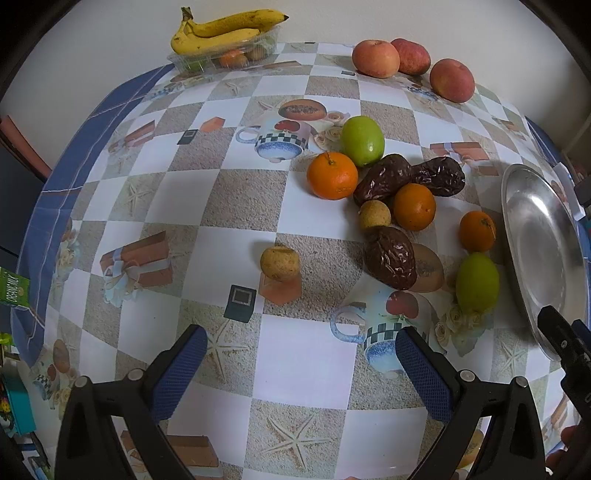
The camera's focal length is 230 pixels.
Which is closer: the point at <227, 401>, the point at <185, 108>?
the point at <227, 401>

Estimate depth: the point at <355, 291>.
15.5 cm

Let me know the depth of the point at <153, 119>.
23.2 cm

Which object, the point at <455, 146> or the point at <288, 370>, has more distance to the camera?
the point at <455, 146>

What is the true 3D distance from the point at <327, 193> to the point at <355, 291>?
7.3 cm

